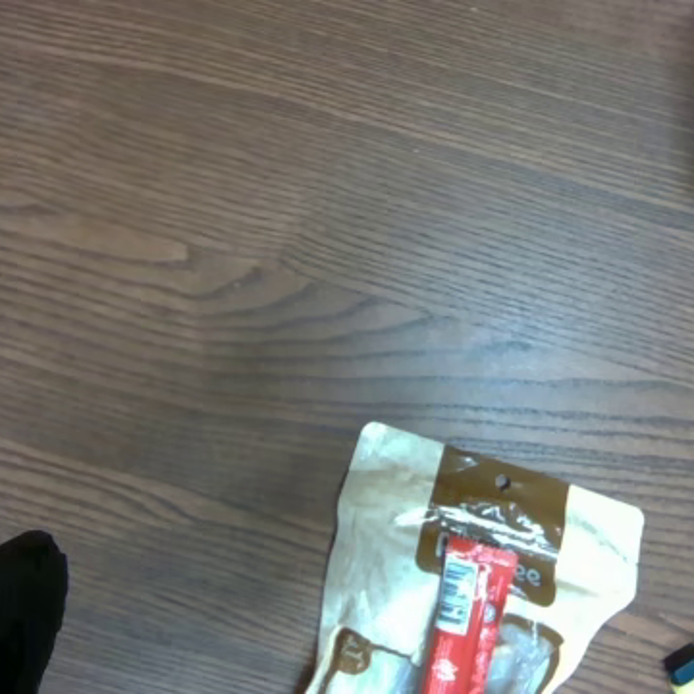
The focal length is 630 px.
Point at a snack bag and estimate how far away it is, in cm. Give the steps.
Pixel: (428, 492)
Edge pixels: (331, 556), (626, 605)
Apparent size = sqrt((626 - 331)^2 + (605 - 556)^2) = 299 px
Physical size: about 15.2 cm
Depth = focal length * physical size / apparent size = 630 * 15.2 / 299 = 32.0 cm
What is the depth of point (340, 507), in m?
0.323
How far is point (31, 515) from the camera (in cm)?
32.5
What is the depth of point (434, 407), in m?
0.331
